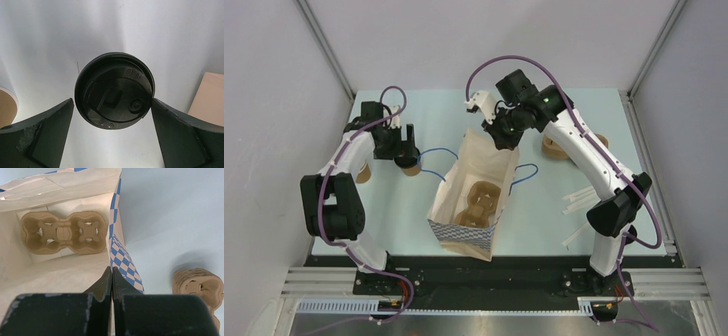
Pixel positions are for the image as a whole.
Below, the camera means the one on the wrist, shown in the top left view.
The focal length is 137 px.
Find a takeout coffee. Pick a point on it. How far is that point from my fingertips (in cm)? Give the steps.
Where the fingertips would meet: at (111, 101), depth ≈ 14.9 cm
Takeout coffee: at (114, 92), depth ≈ 13.0 cm
Ahead = object depth - fingertip depth = 13.0 - 14.9 = -1.9 cm
Right of the fingertips ≈ 0.3 cm
Down from the fingertips ≈ -1.1 cm
Distance = √(ahead² + right² + down²) = √((-1.9)² + 0.3² + (-1.1)²) = 2.2 cm
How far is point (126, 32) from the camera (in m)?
0.215
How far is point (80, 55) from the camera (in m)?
0.213
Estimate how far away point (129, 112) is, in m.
0.142
